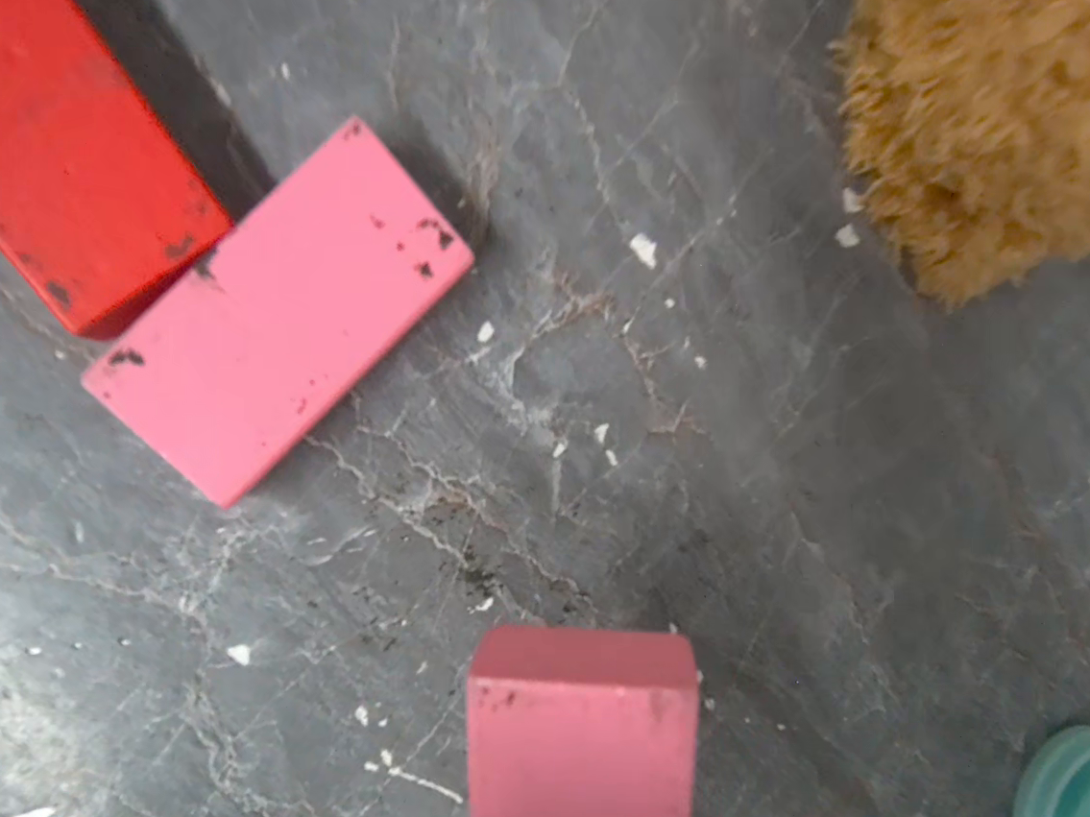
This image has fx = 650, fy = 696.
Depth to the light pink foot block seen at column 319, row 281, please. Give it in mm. Its depth is about 111 mm.
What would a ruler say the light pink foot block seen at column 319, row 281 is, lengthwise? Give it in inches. 2.4 in end to end.
